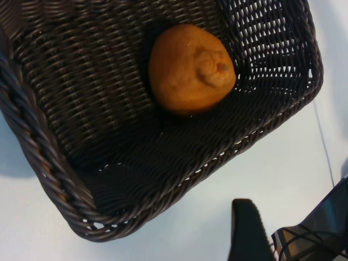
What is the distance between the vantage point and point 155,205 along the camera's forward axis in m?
0.19

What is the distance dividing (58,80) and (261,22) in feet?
0.71

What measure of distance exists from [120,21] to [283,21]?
0.17 meters

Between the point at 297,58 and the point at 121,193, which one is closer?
the point at 121,193

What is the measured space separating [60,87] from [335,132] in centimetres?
48.1

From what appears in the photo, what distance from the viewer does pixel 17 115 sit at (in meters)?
0.16

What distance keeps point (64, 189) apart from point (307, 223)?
43.4cm

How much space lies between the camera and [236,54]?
1.062ft

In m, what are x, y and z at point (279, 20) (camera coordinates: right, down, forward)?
(0.107, -0.107, 0.297)

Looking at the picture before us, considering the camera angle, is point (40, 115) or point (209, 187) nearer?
point (40, 115)

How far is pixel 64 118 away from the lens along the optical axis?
0.757 ft

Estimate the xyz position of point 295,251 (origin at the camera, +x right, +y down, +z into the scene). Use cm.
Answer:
(18.8, 20.4, 45.1)

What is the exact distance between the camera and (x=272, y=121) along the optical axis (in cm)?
25.6

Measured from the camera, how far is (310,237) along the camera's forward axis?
1.473 feet

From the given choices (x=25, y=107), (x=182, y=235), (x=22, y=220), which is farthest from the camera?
(x=182, y=235)

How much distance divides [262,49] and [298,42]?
0.04 m

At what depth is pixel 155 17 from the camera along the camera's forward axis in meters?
0.28

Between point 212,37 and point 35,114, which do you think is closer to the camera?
point 35,114

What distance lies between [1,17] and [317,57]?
27.9 cm

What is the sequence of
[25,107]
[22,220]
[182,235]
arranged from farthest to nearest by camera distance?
[182,235] → [22,220] → [25,107]

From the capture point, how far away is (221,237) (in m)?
0.36

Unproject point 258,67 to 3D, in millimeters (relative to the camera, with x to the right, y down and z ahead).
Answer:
(90, -63, 317)

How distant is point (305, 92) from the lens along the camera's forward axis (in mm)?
276
